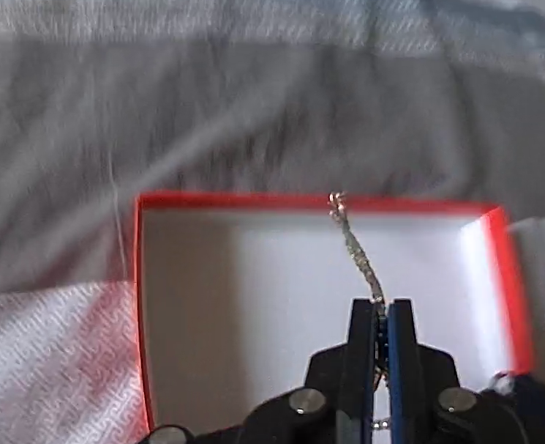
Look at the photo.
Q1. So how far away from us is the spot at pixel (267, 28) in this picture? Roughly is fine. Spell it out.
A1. Thirty centimetres.

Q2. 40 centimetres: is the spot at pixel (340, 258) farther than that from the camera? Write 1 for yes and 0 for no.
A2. 0

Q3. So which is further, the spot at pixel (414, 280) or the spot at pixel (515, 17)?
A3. The spot at pixel (515, 17).

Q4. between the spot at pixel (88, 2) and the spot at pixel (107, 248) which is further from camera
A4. The spot at pixel (88, 2).

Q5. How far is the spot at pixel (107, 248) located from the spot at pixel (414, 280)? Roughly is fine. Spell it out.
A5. Seventeen centimetres.

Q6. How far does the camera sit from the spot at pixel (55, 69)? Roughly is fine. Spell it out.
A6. Twenty-four centimetres.

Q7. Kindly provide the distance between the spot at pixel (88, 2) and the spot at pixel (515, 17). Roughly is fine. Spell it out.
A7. Forty-six centimetres.

